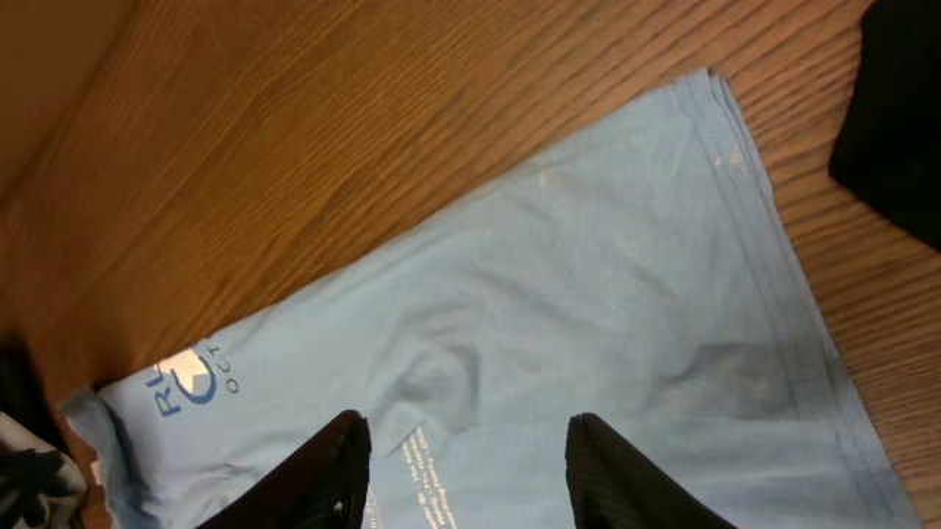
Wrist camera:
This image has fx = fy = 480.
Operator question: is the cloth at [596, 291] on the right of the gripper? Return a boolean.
True
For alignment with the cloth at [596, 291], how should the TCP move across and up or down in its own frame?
Right: 7.2 centimetres, down: 5.6 centimetres.
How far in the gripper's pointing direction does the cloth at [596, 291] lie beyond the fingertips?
16.7 centimetres.
